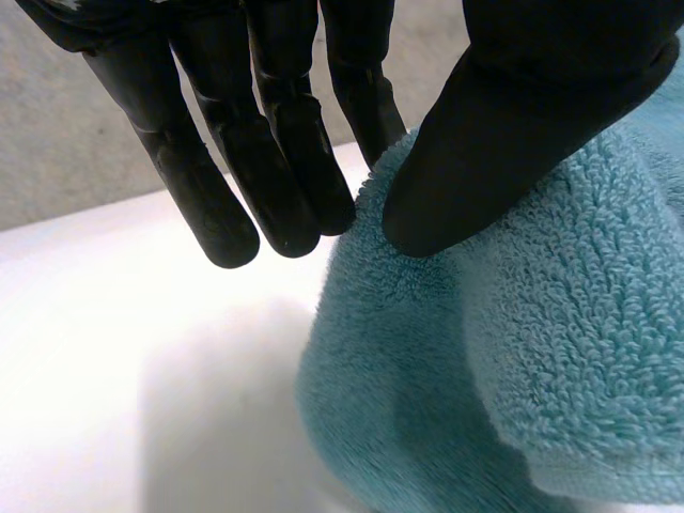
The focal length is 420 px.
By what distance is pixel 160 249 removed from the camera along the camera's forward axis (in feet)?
1.457

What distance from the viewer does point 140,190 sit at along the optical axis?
24.60 inches

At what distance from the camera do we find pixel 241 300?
14.21 inches

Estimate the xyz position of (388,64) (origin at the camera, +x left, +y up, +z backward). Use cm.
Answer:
(-7.8, 33.7, -72.0)

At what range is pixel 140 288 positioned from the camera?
381mm

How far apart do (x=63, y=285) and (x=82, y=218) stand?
0.208m

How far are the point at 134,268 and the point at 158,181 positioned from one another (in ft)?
0.860

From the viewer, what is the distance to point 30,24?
1.670ft

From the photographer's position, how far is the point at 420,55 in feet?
2.427

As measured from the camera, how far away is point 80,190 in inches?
23.28

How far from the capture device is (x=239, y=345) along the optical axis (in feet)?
1.050

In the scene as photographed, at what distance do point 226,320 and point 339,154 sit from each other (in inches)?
16.69

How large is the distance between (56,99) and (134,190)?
0.147 metres

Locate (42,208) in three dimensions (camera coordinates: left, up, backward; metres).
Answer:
(0.419, 0.071, -0.580)

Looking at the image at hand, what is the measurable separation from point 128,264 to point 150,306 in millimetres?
92

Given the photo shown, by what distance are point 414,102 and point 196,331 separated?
608mm

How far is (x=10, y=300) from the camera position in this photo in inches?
14.81

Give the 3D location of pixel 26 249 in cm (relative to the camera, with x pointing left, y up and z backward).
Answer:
(37.3, 1.2, -48.9)
